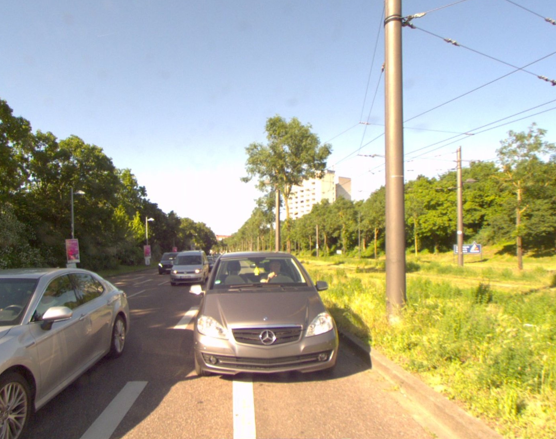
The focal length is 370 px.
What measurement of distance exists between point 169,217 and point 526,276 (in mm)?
53914

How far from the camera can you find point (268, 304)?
15.0 feet

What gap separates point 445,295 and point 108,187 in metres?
25.6

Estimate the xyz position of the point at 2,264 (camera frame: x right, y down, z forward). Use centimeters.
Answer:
(-1522, 238, 1783)

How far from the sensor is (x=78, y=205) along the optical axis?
28.5 meters

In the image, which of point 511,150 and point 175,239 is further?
point 175,239

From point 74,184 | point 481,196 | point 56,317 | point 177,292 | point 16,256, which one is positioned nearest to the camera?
point 56,317

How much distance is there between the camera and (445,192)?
53391mm

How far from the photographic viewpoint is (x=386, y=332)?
6238 mm

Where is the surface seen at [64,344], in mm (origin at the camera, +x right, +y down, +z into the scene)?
(-2241, 1295, 3403)

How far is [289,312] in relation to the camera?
4.50m

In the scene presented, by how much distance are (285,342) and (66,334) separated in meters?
2.44

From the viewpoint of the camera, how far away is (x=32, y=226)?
2519cm

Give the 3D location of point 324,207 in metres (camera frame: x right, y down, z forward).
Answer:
(6.77, -1.79, 60.92)

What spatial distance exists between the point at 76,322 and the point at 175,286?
14.7 metres

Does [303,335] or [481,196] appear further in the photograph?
[481,196]

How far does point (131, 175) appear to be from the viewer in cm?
5420

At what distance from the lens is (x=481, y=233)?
50.2 m

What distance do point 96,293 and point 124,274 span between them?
28.6 metres

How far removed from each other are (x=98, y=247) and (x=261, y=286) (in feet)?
127

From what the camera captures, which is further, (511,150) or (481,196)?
(481,196)

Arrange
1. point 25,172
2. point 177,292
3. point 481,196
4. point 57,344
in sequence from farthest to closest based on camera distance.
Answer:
point 481,196
point 25,172
point 177,292
point 57,344

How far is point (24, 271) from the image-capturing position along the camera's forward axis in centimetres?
1986
